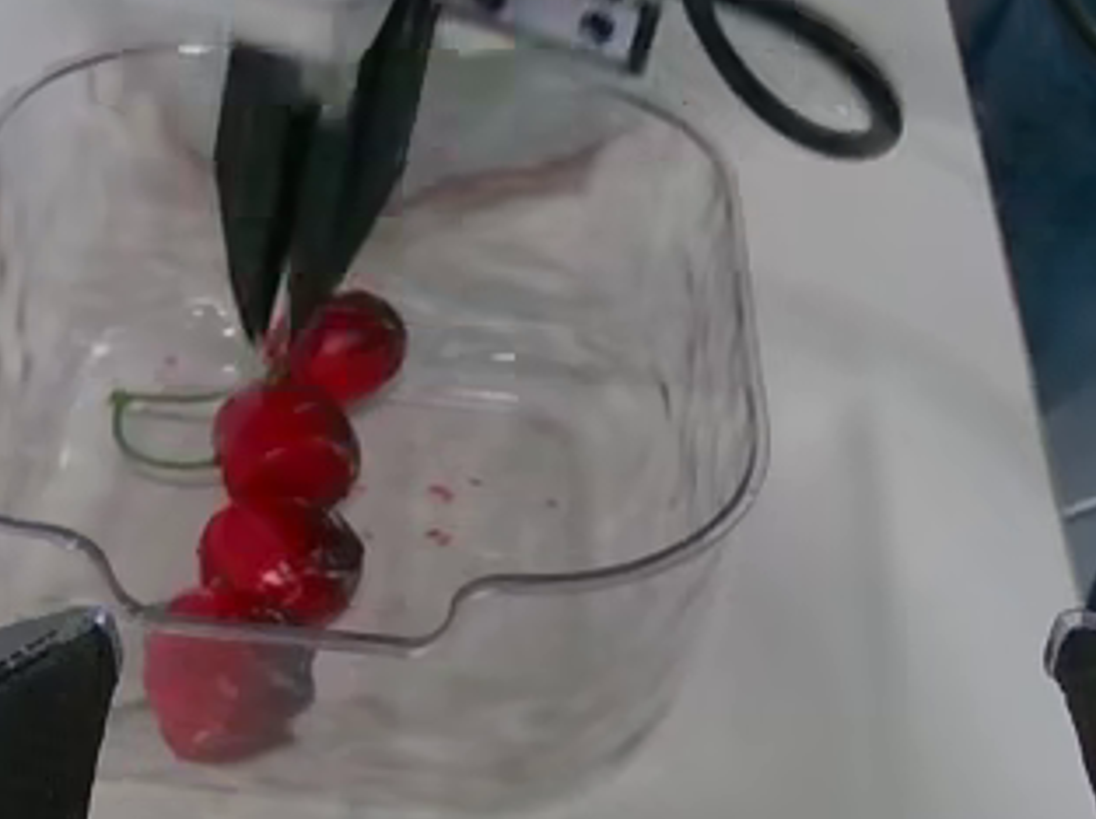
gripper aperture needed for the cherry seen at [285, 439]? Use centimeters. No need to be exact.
3 cm wide.
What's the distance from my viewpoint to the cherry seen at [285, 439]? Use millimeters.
Depth: 268 mm.
